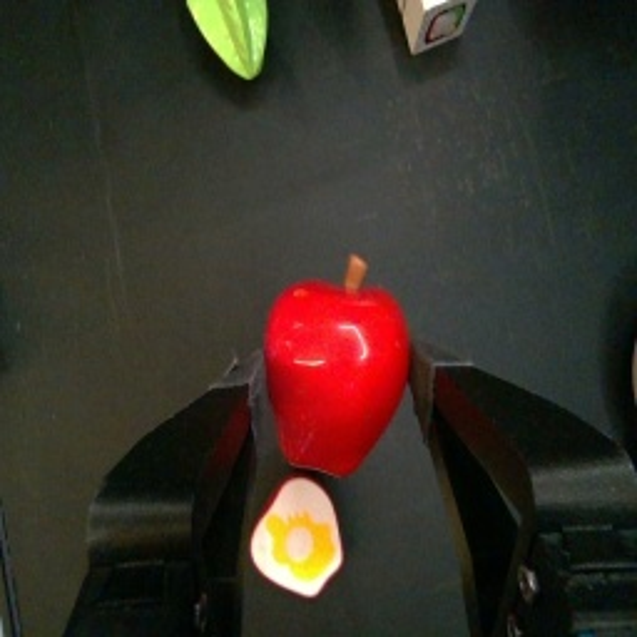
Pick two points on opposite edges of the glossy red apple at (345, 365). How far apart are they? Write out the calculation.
Real size ≈ 4.8 cm
Endpoints: (265, 365), (409, 365)
Apparent size = 409 − 265 = 144 px
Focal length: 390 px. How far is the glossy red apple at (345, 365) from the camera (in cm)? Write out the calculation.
Distance from the camera = focal length × real size ÷ apparent size = 390 × 4.8 ÷ 144 = 13.0 cm
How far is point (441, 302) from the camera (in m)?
0.277
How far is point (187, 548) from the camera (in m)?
0.070
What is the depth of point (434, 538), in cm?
26.6
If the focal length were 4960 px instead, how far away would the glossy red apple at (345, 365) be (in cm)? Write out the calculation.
Distance from the camera = focal length × real size ÷ apparent size = 4960 × 4.8 ÷ 144 = 165.3 cm
